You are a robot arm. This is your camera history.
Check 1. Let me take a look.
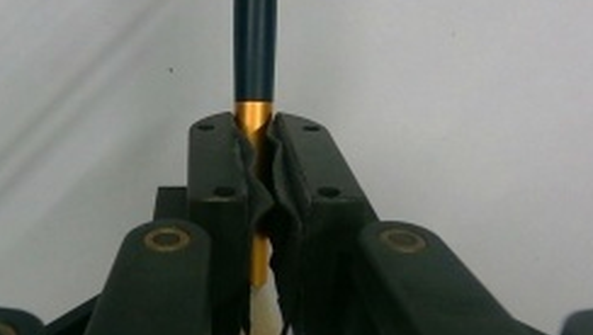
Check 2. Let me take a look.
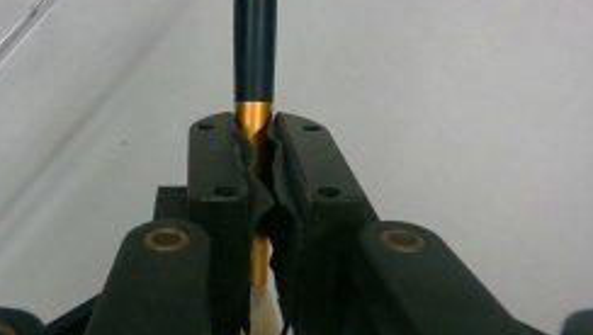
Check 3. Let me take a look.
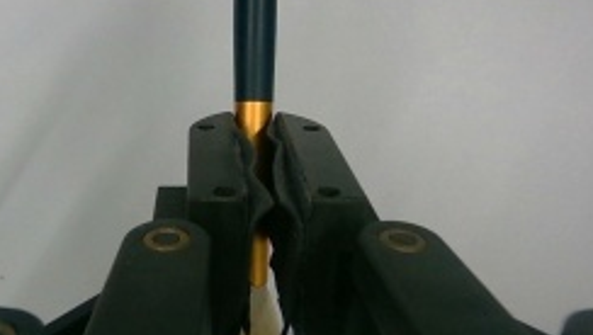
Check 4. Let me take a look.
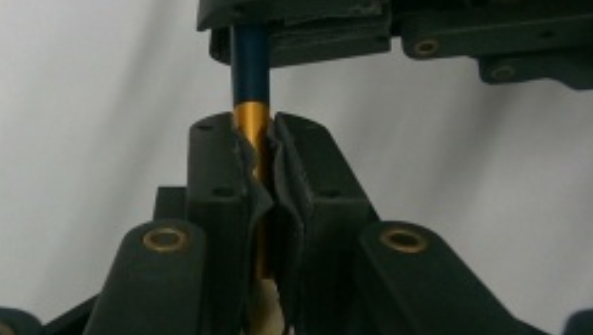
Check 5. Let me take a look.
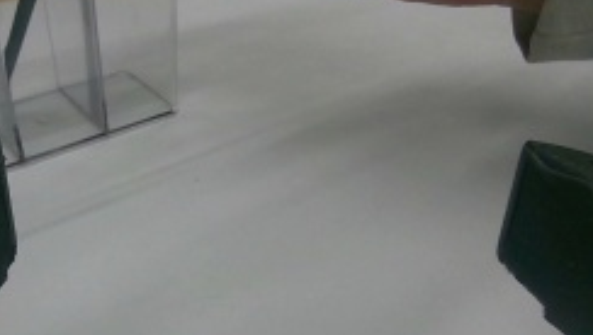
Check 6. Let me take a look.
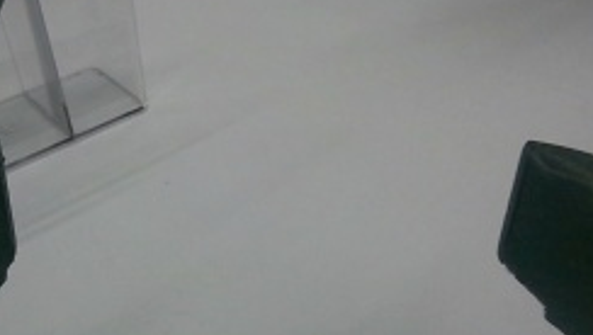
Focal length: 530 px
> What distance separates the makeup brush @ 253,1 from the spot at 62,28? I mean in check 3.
Around 11.2cm.
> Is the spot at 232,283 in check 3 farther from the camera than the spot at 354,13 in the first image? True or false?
False.
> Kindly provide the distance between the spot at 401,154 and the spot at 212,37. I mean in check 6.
Around 14.9cm.
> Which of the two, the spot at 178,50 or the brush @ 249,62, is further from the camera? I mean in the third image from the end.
The spot at 178,50.
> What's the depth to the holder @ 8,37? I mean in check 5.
Around 19.3cm.
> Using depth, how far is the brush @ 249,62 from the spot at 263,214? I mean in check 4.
Around 2.9cm.
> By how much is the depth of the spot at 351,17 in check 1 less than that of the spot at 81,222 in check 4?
2.8cm.
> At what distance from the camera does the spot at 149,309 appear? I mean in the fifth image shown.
Around 16.9cm.
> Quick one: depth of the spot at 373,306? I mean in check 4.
Around 7.2cm.
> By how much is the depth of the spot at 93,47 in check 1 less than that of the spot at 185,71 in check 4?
5.0cm.
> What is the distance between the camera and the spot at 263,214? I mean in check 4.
Around 9.1cm.
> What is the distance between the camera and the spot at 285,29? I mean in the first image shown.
Around 14.1cm.
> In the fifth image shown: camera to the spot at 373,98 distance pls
Around 30.9cm.
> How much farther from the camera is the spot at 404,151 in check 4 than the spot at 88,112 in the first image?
6.0cm.
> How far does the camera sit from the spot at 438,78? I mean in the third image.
Around 18.8cm.
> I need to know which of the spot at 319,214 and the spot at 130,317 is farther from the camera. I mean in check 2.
The spot at 319,214.
